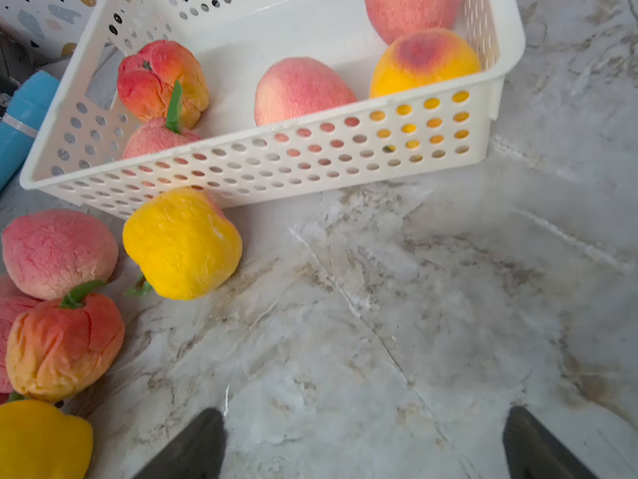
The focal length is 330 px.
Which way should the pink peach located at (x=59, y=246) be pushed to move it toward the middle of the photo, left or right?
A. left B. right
B

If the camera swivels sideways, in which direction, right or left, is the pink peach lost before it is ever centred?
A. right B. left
A

